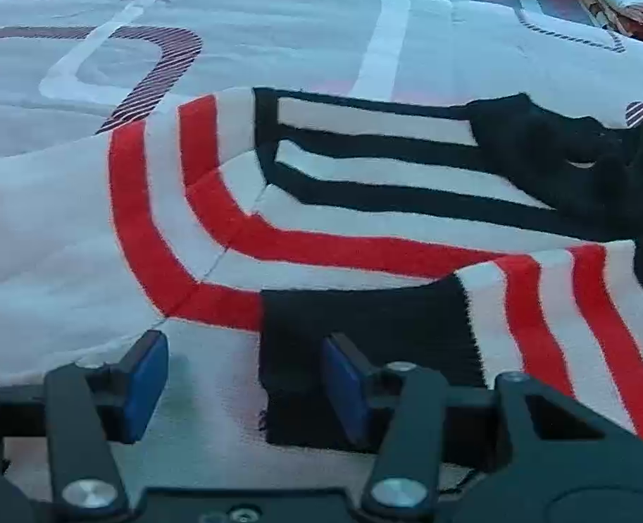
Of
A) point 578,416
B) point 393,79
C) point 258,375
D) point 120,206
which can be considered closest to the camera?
point 578,416

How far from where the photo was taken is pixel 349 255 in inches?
8.51

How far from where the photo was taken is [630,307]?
198mm

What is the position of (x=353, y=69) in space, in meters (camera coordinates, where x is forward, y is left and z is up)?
(0.338, -0.024, 0.128)

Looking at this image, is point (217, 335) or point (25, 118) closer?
point (217, 335)

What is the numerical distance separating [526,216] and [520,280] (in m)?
0.049

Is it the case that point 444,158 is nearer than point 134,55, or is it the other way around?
point 444,158

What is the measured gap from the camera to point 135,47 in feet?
1.189

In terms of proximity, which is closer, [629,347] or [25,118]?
[629,347]

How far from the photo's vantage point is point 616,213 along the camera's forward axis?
23.8cm

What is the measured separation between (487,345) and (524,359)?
0.016 m

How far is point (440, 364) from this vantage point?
181 mm

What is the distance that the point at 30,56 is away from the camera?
1.179 feet

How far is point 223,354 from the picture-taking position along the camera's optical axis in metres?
0.180

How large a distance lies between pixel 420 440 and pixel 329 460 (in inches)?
3.56

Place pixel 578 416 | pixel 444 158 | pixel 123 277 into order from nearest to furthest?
1. pixel 578 416
2. pixel 123 277
3. pixel 444 158

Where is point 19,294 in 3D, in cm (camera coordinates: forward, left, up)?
(20.1, 13.0, -1.6)

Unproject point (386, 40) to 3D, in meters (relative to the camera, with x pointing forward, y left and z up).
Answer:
(0.371, -0.053, 0.165)

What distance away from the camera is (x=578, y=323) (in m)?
0.193

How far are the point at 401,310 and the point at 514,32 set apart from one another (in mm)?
316

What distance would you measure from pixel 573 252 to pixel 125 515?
211 mm

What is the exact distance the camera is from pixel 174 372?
17.4 cm

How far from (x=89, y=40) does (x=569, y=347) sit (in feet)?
1.320
